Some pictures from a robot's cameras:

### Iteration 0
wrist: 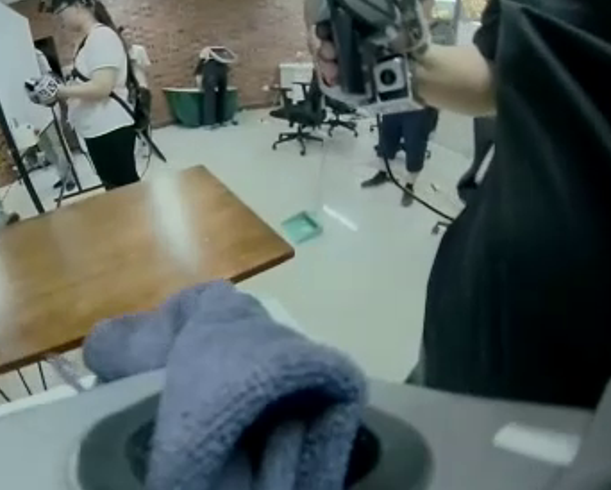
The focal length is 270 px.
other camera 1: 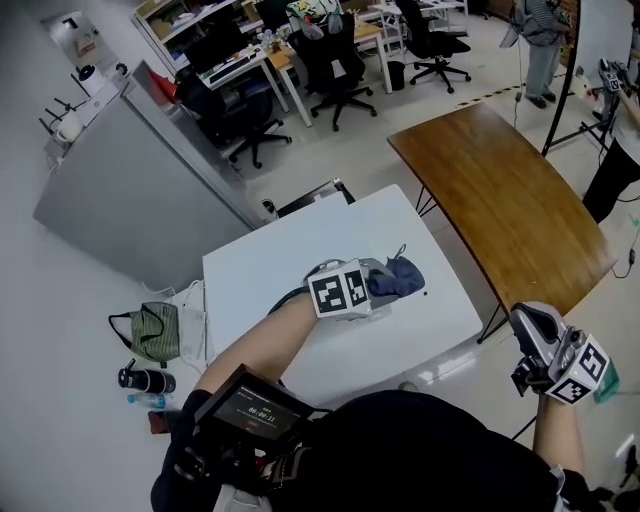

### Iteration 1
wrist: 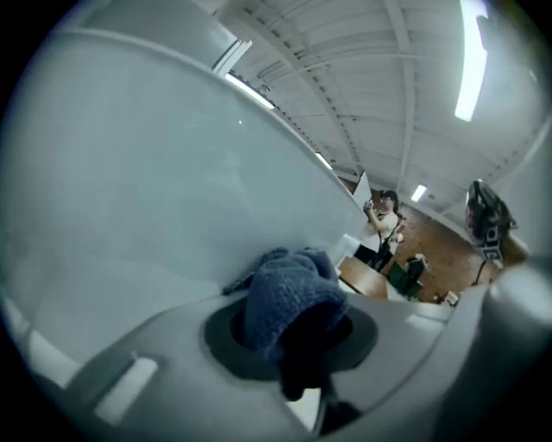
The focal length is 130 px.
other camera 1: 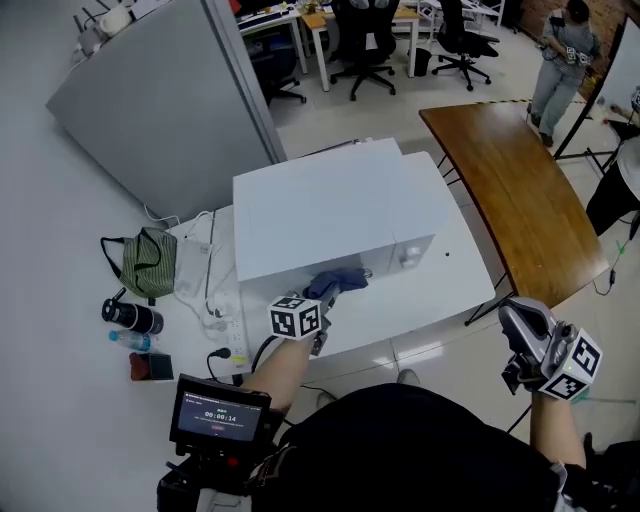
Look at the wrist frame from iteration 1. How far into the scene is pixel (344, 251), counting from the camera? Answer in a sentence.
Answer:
From where the picture was taken, pixel (344, 251) is about 0.25 meters away.
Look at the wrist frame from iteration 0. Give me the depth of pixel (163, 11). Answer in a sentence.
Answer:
The distance between the lens and pixel (163, 11) is 2.68 meters.
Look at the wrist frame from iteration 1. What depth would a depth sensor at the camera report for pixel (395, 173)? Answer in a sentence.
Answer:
From the look of it, pixel (395, 173) is 2.76 meters from the camera.
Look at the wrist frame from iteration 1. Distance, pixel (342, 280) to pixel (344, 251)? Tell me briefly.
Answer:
Straight-line distance, pixel (342, 280) to pixel (344, 251): 0.40 meters.
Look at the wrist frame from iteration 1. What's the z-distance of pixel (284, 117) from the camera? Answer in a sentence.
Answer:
The z-distance from the camera to pixel (284, 117) is 2.98 meters.
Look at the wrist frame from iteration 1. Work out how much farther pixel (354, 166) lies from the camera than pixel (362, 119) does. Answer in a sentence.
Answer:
Measured from the camera, pixel (354, 166) sits behind pixel (362, 119) by 1.91 meters.
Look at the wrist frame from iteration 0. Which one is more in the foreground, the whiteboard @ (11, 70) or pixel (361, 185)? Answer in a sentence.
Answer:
The nearer to the camera, of the whiteboard @ (11, 70) and pixel (361, 185), is the whiteboard @ (11, 70).
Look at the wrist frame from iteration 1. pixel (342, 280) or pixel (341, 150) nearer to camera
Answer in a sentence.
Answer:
Depth-wise, of pixel (342, 280) and pixel (341, 150), the nearer is pixel (342, 280).
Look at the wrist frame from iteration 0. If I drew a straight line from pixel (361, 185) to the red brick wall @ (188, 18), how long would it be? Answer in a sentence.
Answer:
The segment joining pixel (361, 185) and the red brick wall @ (188, 18) has a length of 3.56 meters.
